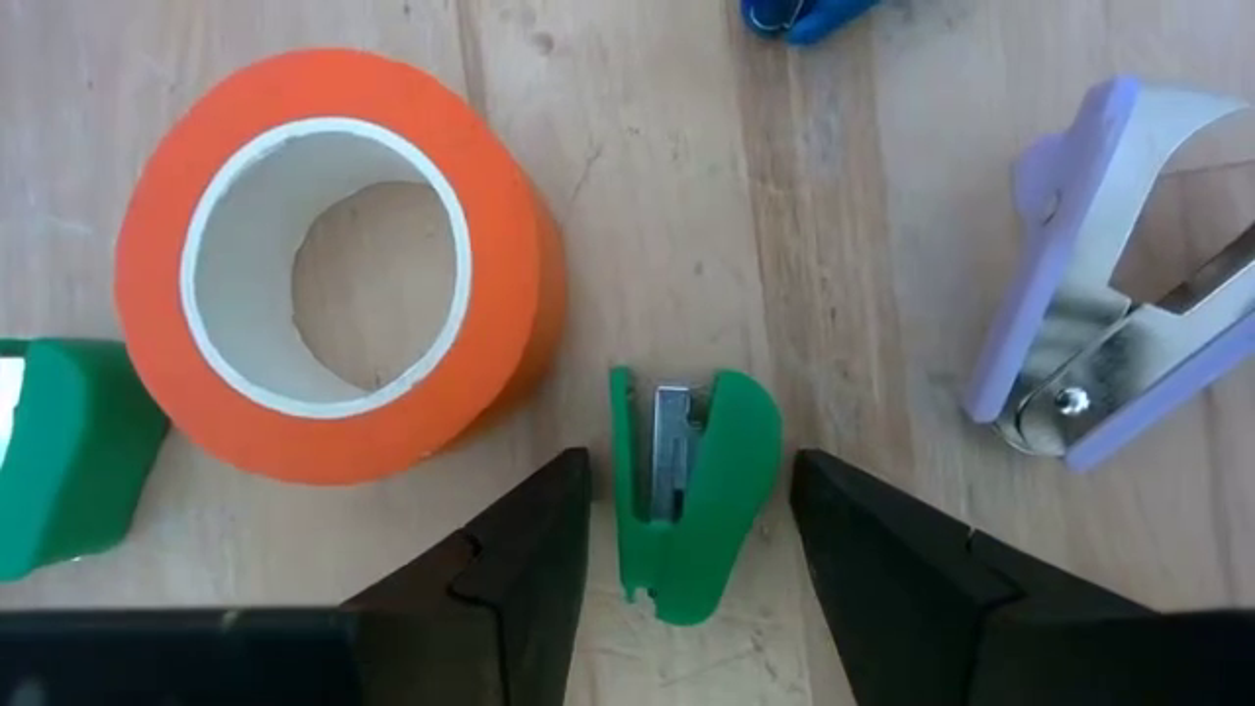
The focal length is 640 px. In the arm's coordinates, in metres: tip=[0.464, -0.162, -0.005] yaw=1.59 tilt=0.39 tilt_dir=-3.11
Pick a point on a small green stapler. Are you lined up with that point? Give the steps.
Small green stapler: pixel (683, 487)
Going straight down, the gripper lands at: (691, 469)
Offset right in the image ≈ -0.002 m
Offset up in the image ≈ -0.001 m
Image right, in the arm's axes = (cos(yaw), sin(yaw)) = (cos(1.59), sin(1.59)) = (-0.019, 1.000)
Image up, in the arm's axes = (-sin(yaw), cos(yaw)) = (-1.000, -0.019)
Move = offset right * image right + offset up * image up = -0.002 * (-0.019, 1.000) + (-0.001) * (-1.000, -0.019) = (0.001, -0.002) m
Goal = tip + move = (0.464, -0.162) + (0.001, -0.002) = (0.465, -0.164) m
Length of the move = sqrt(0.001^2 + (-0.002)^2) = 0.002 m
Lined up (within 0.02 m)? 0.002 < 0.02, so yes
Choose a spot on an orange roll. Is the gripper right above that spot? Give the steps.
Orange roll: pixel (336, 265)
Going straight down, the gripper lands at: (691, 469)
Offset right in the image ≈ -0.060 m
Offset up in the image ≈ 0.035 m
Image right, in the arm's axes = (cos(yaw), sin(yaw)) = (cos(1.59), sin(1.59)) = (-0.019, 1.000)
Image up, in the arm's axes = (-sin(yaw), cos(yaw)) = (-1.000, -0.019)
Move = offset right * image right + offset up * image up = -0.060 * (-0.019, 1.000) + 0.035 * (-1.000, -0.019) = (-0.034, -0.061) m
Goal = tip + move = (0.464, -0.162) + (-0.034, -0.061) = (0.430, -0.223) m
Length of the move = sqrt((-0.034)^2 + (-0.061)^2) = 0.070 m
Lined up (within 0.02 m)? 0.070 >= 0.02, so no
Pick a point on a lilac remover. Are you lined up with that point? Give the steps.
Lilac remover: pixel (1061, 240)
Going straight down, the gripper lands at: (691, 469)
Offset right in the image ≈ 0.053 m
Offset up in the image ≈ 0.036 m
Image right, in the arm's axes = (cos(yaw), sin(yaw)) = (cos(1.59), sin(1.59)) = (-0.019, 1.000)
Image up, in the arm's axes = (-sin(yaw), cos(yaw)) = (-1.000, -0.019)
Move = offset right * image right + offset up * image up = 0.053 * (-0.019, 1.000) + 0.036 * (-1.000, -0.019) = (-0.037, 0.052) m
Goal = tip + move = (0.464, -0.162) + (-0.037, 0.052) = (0.427, -0.110) m
Length of the move = sqrt((-0.037)^2 + 0.052^2) = 0.064 m
Lined up (within 0.02 m)? 0.064 >= 0.02, so no
